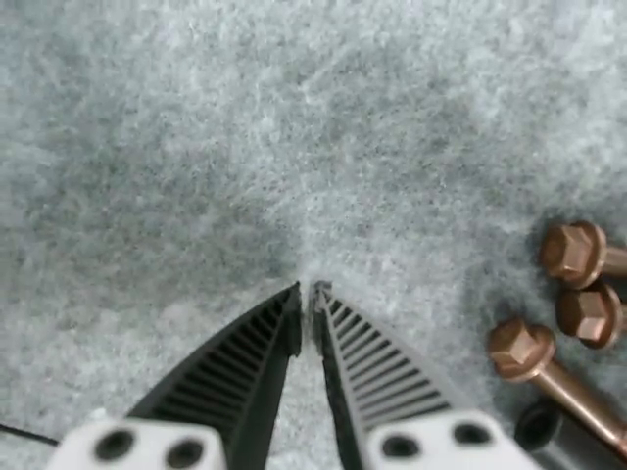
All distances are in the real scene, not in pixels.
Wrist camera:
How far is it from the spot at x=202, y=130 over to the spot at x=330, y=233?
About 5.2 centimeters.
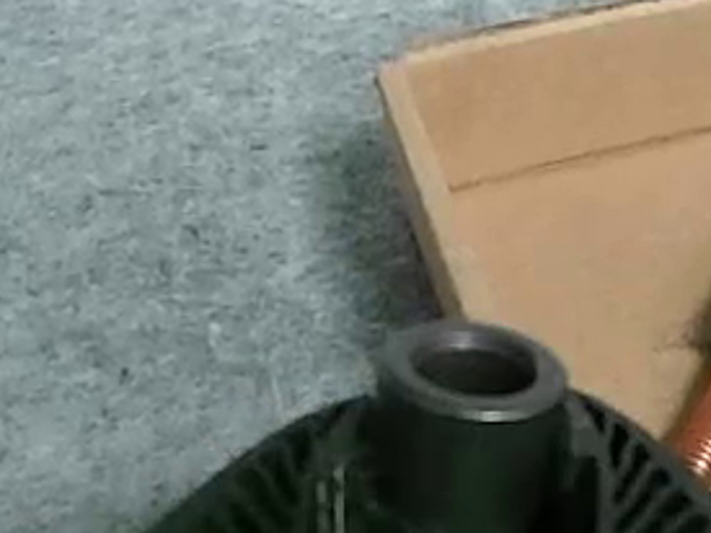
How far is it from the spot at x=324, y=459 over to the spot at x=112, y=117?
About 20.8 centimeters.
